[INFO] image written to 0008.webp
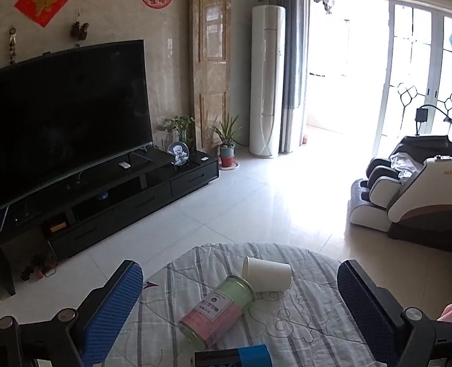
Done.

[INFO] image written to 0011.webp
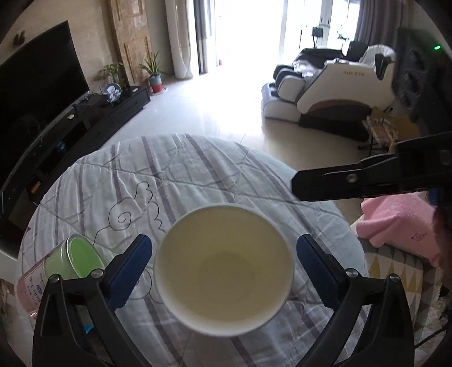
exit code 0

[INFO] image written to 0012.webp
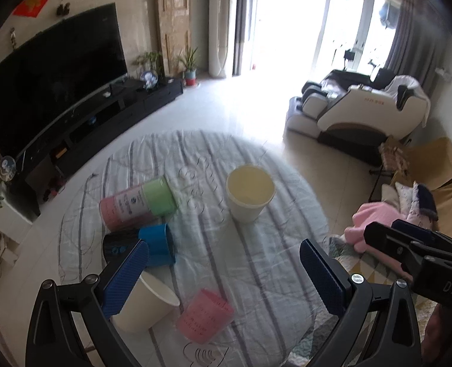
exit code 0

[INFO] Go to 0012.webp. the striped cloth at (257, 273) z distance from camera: 26.6 cm.
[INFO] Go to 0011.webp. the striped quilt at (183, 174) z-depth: 22.2 cm.
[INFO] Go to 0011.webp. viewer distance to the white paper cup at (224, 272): 8.3 cm.
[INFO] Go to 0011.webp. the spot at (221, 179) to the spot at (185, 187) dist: 4.6 cm.
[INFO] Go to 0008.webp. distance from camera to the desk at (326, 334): 35.4 cm.
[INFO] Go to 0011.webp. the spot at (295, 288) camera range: 14.0 cm.
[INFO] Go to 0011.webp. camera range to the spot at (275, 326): 12.0 cm.
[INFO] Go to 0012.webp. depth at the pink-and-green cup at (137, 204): 26.6 cm.
